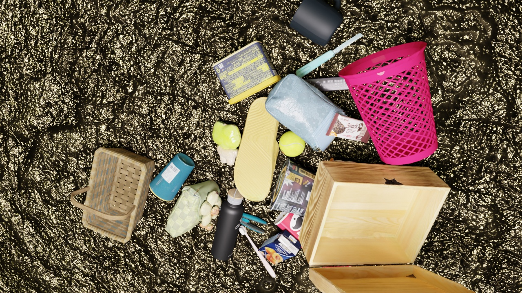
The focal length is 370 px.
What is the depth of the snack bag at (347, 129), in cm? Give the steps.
Endpoints: (328, 129), (369, 137)
Actual size ≈ 9.9 cm
Size in pixels = sqrt((369 - 328)^2 + (137 - 129)^2) = 42 px
Depth = focal length * actual size / size in pixels = 370 * 9.9 / 42 = 87.2 cm
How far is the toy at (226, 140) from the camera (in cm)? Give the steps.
Endpoints: (229, 124), (229, 165)
Actual size ≈ 10.9 cm
Size in pixels = 165 - 124 = 41 px
Depth = focal length * actual size / size in pixels = 370 * 10.9 / 41 = 98.4 cm
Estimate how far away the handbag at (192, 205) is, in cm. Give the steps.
Endpoints: (210, 180), (171, 237)
Actual size ≈ 18.6 cm
Size in pixels = sqrt((210 - 171)^2 + (237 - 180)^2) = 69 px
Depth = focal length * actual size / size in pixels = 370 * 18.6 / 69 = 99.7 cm
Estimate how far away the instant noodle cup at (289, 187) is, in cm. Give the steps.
Endpoints: (288, 158), (273, 209)
Actual size ≈ 13.4 cm
Size in pixels = sqrt((288 - 273)^2 + (209 - 158)^2) = 53 px
Depth = focal length * actual size / size in pixels = 370 * 13.4 / 53 = 93.5 cm
